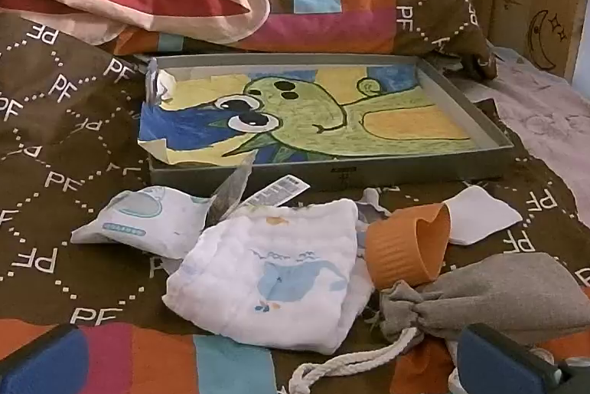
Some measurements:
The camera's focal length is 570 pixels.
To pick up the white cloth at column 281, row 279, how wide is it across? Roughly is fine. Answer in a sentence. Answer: The white cloth at column 281, row 279 is approximately 14 cm in width.
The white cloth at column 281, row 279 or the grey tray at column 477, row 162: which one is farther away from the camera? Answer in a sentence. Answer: As for the white cloth at column 281, row 279 and the grey tray at column 477, row 162, the farther away is the grey tray.
